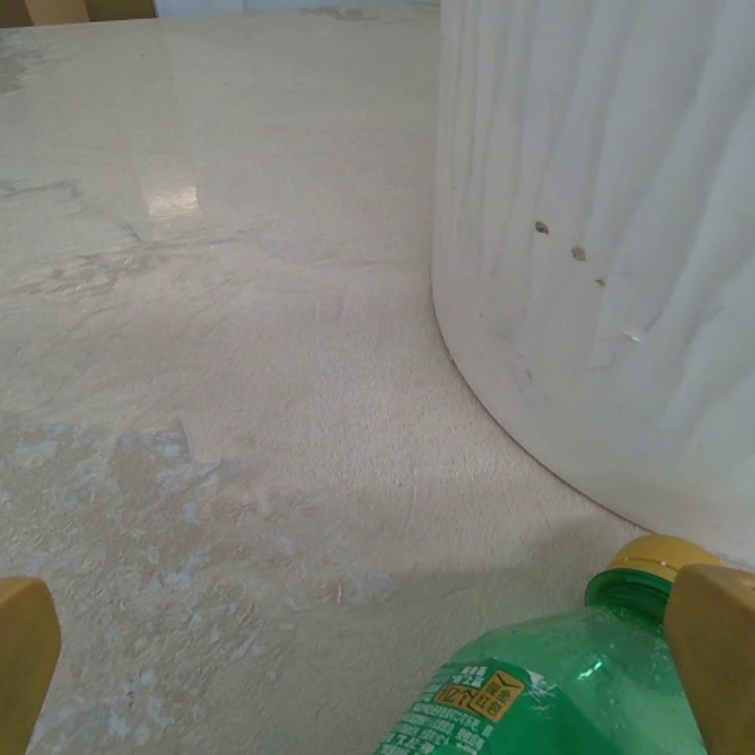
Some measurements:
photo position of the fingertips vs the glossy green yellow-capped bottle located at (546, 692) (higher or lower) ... higher
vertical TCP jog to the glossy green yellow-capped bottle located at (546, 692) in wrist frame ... 1 inch down
